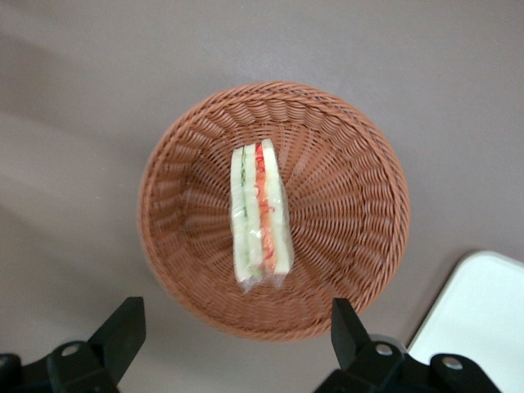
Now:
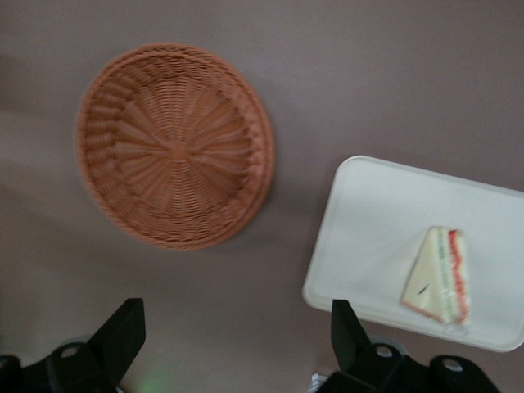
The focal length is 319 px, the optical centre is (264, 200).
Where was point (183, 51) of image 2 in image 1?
[321, 100]
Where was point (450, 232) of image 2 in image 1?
out of view
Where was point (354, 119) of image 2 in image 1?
[493, 209]
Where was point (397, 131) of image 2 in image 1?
out of view
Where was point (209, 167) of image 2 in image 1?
[304, 240]
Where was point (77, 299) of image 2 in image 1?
hidden
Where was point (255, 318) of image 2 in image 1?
out of view
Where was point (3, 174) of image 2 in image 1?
[21, 204]
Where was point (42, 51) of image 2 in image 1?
[107, 57]
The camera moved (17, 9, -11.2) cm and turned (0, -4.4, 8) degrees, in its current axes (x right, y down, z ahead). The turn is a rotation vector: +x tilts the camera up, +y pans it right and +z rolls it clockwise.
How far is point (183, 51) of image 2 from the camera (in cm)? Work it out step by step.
In image 1: (321, 100)
Lens distortion: small
Without the rotation = (321, 100) rotated by (0, 4.4, -8) degrees = (332, 90)
Shift in x = 332 - 183 = 149 px
Pixels from centre = 332 - 264 = 68 px
Depth = (focal length * move right - pixels from centre * move ahead) / shift = (319 * 17 - 68 * (-11.2)) / 149 = (5423 - (-761.6)) / 149 = 6184.6 / 149 = 41.5 cm
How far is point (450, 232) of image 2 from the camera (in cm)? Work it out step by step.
In image 1: out of view, so can't triangulate
Depth by eye ≈ 49.8 cm
